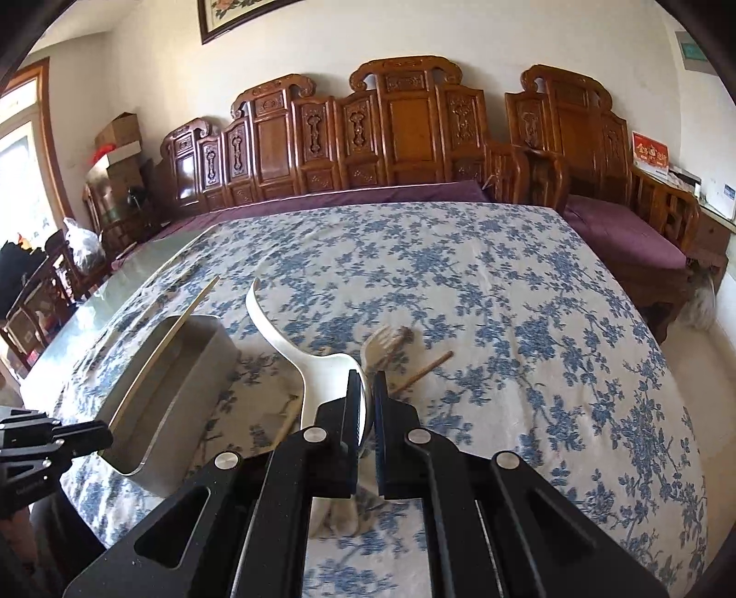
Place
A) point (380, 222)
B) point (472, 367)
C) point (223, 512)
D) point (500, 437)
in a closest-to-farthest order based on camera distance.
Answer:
point (223, 512)
point (500, 437)
point (472, 367)
point (380, 222)

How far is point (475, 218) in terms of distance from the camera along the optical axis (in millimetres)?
545

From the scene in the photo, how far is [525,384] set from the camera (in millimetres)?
234

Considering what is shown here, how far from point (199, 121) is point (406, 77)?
49.04 inches

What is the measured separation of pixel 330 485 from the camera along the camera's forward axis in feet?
0.204

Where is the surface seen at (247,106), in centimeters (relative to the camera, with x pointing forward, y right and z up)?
(115.8, -65.2, 112.0)

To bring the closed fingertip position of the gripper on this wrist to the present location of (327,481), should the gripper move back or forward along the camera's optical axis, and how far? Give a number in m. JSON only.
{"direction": "back", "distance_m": 0.067}

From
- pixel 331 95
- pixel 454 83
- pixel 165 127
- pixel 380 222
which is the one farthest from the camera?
pixel 165 127

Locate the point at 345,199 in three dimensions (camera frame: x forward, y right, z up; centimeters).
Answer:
(110.0, -8.5, 45.5)

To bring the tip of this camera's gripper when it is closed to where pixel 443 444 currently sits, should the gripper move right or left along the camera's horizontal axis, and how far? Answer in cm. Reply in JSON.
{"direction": "right", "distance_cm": 2.0}

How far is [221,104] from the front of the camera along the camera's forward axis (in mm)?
1185

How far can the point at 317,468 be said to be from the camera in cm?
6.6

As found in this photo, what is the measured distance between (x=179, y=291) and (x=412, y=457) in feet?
1.864

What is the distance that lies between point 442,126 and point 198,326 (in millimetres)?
1239

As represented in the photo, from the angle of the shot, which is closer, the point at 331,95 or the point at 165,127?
the point at 331,95

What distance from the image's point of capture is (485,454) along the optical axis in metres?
0.192

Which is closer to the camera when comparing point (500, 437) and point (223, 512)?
point (223, 512)

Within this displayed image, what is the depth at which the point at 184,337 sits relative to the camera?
0.328 m

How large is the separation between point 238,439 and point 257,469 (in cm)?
20.4

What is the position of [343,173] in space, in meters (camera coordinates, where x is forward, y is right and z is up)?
(1.245, -0.108, 0.659)

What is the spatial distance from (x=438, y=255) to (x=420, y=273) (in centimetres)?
6.1

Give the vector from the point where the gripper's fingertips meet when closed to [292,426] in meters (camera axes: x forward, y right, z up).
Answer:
(0.109, -0.069, -0.069)

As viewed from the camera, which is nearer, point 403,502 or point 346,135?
point 403,502

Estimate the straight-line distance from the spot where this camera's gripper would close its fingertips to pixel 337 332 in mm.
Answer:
204

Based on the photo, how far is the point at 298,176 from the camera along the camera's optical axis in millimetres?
1298

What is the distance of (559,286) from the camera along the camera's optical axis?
33.6cm

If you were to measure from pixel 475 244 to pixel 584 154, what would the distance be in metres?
1.134
